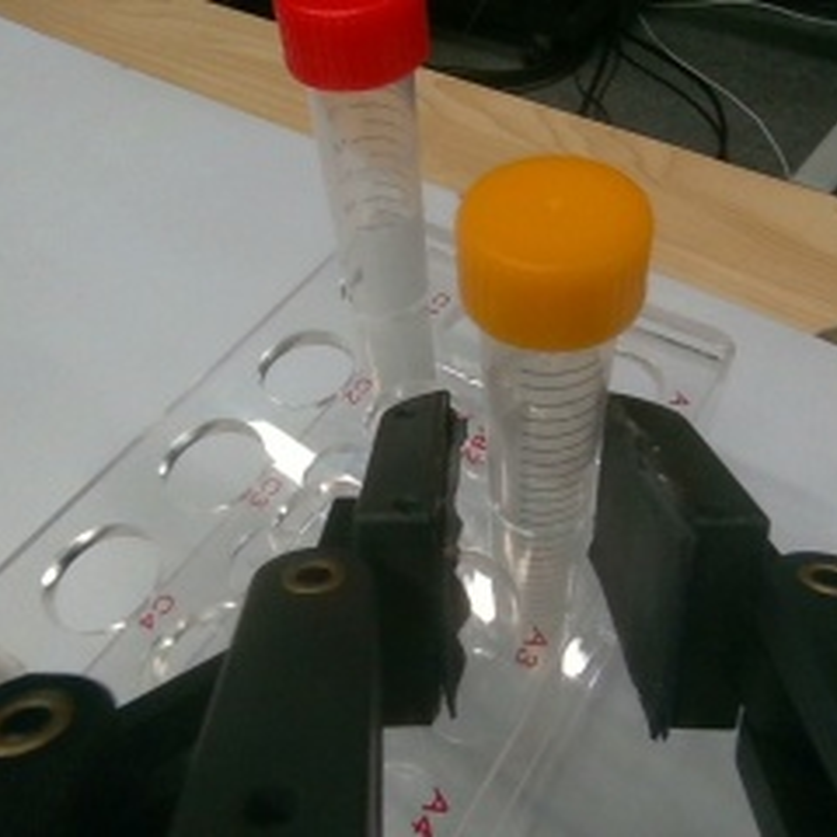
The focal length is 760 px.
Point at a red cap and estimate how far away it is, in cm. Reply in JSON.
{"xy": [357, 43], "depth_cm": 10.1}
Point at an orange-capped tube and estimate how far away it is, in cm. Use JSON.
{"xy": [552, 235], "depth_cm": 7.6}
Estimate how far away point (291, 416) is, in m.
0.220
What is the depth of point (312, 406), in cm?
22.2
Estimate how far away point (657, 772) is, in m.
0.156
